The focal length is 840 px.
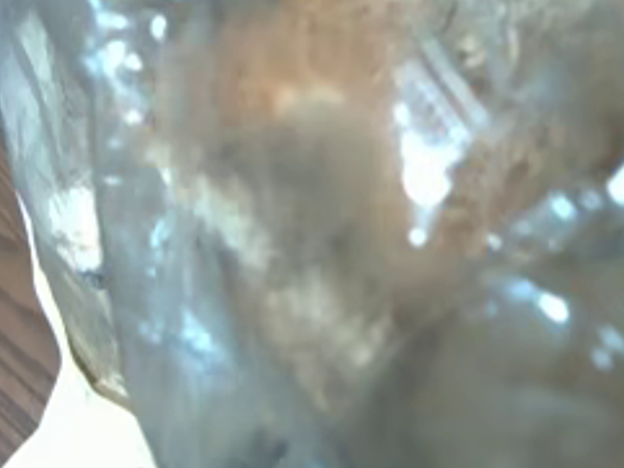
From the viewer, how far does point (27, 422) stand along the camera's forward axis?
1.199ft

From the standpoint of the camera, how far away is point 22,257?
0.373 meters

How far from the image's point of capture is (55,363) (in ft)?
1.181

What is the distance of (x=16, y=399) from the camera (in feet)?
1.210

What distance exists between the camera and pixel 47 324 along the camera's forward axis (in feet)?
1.197
